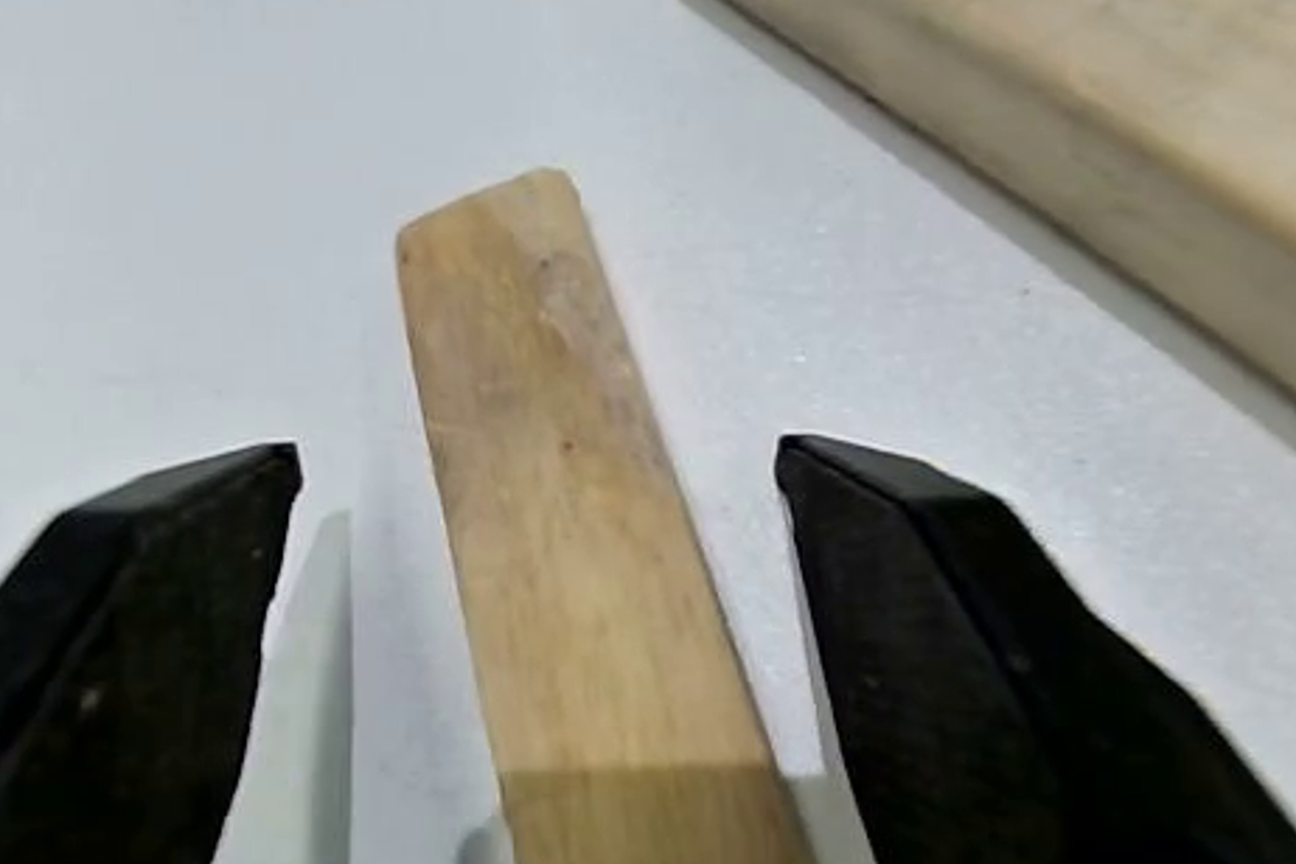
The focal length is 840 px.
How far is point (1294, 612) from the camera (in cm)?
8.0
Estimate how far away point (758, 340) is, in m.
0.104
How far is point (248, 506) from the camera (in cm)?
8.2
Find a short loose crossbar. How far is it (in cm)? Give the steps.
Position in the image: (576, 663)
Edges: (481, 697), (725, 622)
Size in pixels = sqrt((725 - 481)^2 + (697 - 622)^2) = 255 px
Physical size: about 2.6 cm
Distance = focal length * physical size / size in pixels = 840 * 2.6 / 255 = 8.6 cm
